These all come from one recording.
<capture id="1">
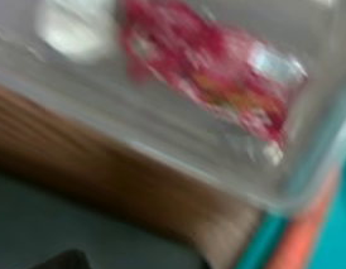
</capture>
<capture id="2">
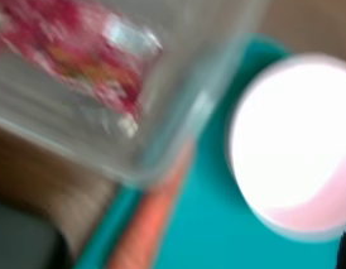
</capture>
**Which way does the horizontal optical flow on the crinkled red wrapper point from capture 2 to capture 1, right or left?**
right

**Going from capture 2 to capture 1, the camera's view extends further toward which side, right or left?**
left

